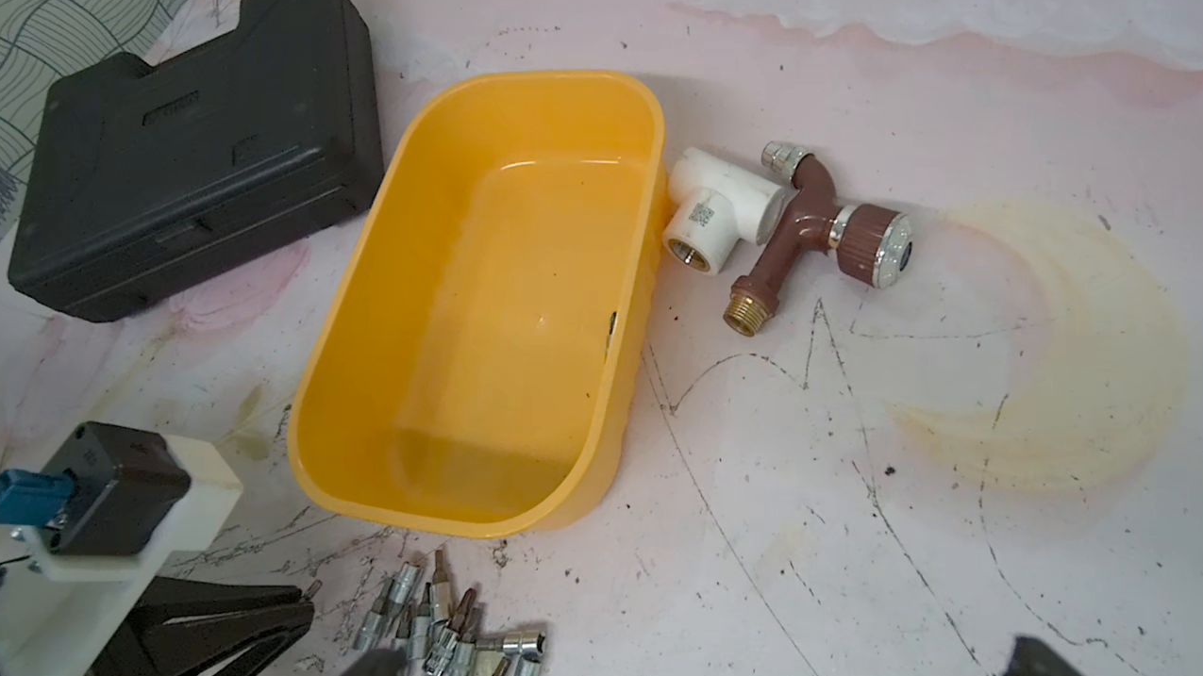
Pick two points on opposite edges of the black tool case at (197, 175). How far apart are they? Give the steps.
Real size ≈ 15.7 cm
Opposite edges: (149, 66), (237, 264)
Size in pixels = √((237 − 149)² + (264 − 66)²) = 217 px
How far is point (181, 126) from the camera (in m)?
0.425
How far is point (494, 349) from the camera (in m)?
0.379
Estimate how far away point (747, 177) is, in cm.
35.6
